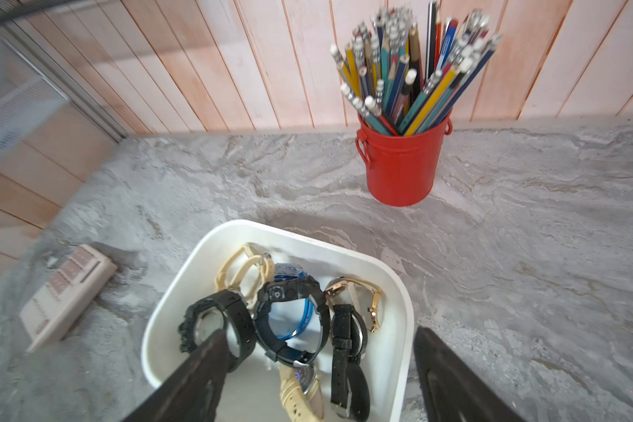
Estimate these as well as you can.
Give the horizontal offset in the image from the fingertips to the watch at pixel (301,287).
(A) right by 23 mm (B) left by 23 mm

B

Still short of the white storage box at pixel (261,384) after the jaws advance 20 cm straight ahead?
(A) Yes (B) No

B

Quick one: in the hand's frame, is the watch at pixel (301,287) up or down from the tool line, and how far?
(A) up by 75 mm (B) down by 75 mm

B

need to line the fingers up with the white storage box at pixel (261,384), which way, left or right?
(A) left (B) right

A

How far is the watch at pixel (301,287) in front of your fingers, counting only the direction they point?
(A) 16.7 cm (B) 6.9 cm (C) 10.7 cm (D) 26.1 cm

C

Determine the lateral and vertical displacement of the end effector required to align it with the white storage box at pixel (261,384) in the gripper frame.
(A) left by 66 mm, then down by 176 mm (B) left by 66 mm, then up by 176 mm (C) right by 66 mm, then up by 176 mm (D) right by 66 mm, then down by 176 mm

A

